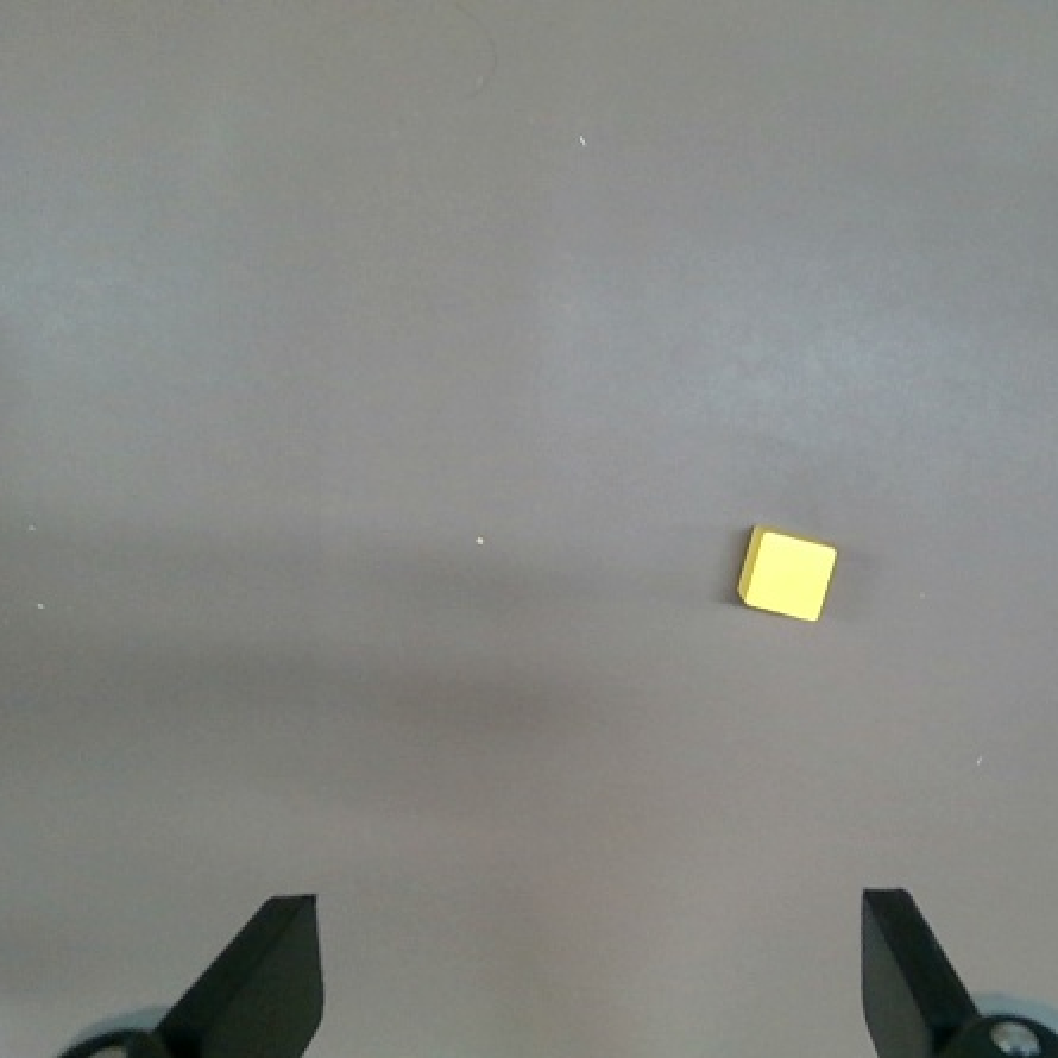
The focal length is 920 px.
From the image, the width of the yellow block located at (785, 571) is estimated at 55 mm.
